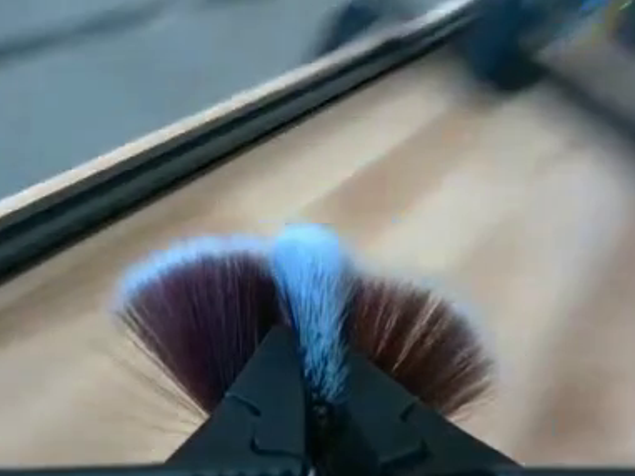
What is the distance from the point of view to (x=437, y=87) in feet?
1.422

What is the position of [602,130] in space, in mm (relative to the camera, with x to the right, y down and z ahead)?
(240, -91, 488)

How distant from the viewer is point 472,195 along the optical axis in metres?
0.370

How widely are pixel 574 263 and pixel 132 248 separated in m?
0.279

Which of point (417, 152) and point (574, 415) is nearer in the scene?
point (574, 415)

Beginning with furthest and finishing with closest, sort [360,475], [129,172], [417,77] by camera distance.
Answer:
[417,77] > [129,172] > [360,475]

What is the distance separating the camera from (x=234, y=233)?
0.277 m

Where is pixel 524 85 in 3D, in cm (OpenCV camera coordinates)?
(17.4, -13.0, 48.5)

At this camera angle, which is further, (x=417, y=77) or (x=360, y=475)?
(x=417, y=77)

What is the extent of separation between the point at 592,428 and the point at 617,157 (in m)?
0.265

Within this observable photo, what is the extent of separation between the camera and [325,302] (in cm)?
10.4

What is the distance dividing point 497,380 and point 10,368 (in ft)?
0.758

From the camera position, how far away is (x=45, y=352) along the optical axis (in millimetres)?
207

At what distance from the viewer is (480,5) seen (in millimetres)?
493

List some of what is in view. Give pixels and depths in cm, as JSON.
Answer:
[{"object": "large brush", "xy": [209, 317], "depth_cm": 11.1}, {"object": "bristles", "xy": [409, 338], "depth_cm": 11.3}]

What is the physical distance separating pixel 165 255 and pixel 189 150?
0.059 m

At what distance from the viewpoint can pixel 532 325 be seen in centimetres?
31.9

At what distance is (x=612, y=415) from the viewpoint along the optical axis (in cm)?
30.1
